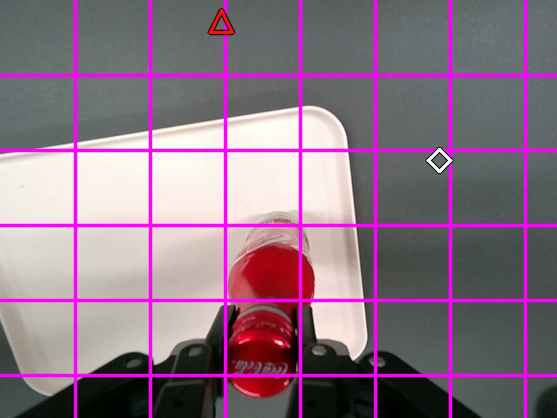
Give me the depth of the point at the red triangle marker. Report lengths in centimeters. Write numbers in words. twenty-nine centimetres
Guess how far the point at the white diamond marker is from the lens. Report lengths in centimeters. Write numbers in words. thirty-two centimetres
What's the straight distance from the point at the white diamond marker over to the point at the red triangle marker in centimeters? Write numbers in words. twenty-four centimetres
